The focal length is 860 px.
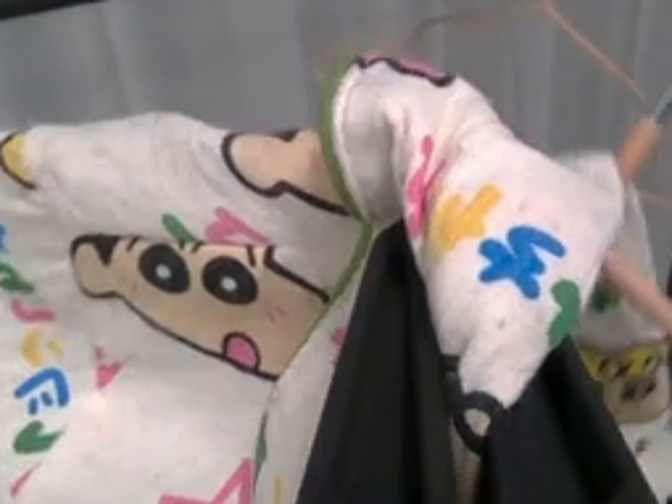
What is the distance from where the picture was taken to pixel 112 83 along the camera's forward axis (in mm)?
1146

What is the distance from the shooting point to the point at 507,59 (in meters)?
1.32

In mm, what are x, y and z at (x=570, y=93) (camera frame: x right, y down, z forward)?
(390, -261, 1399)

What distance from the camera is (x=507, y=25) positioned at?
1.28 metres

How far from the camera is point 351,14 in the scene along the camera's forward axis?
3.958 ft

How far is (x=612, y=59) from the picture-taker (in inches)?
54.97

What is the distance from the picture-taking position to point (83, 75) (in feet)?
3.70

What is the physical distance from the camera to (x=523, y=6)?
4.193ft

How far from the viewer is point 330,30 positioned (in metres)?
1.21

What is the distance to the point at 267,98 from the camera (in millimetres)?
1240
